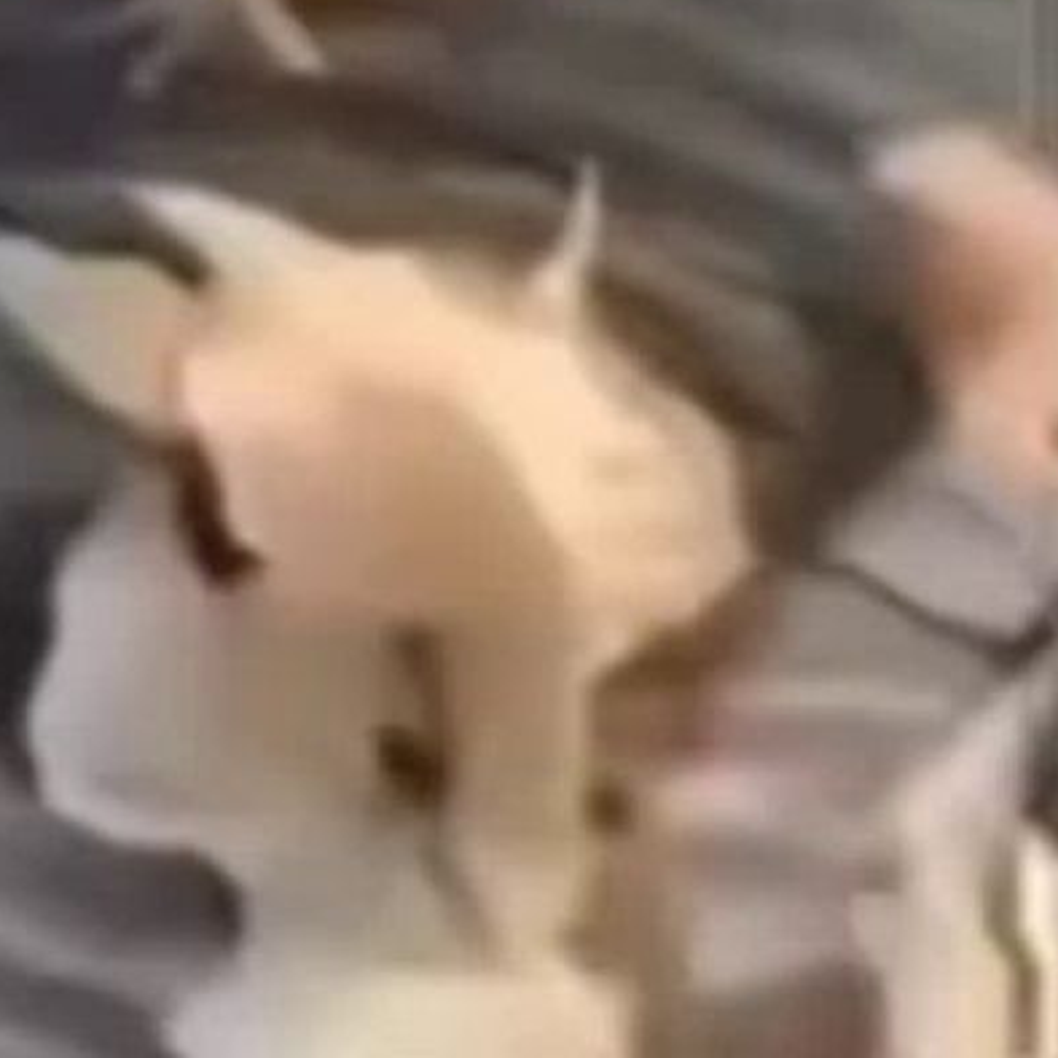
I want to know how far the curled debris at x=361, y=578 is from the camera.
[A] 61 centimetres
[B] 14 centimetres
[C] 29 centimetres
-> [A] 61 centimetres
Estimate the camera's range to the spot at x=4, y=71.
[A] 102 centimetres
[B] 64 centimetres
-> [B] 64 centimetres
The spot at x=710, y=63 is how far from the camera?
[A] 120 centimetres
[B] 63 centimetres
-> [B] 63 centimetres
From this vantage point, how far off is the spot at x=285, y=63?
[A] 10 centimetres
[B] 19 centimetres
[C] 63 centimetres
[D] 34 centimetres
-> [C] 63 centimetres
What is the true 3D distance from the spot at x=285, y=63 to the curled debris at x=361, y=578? Roughly is fine.
-> 4 centimetres
i need the depth for the spot at x=406, y=68
[A] 91 centimetres
[B] 44 centimetres
[C] 63 centimetres
-> [C] 63 centimetres
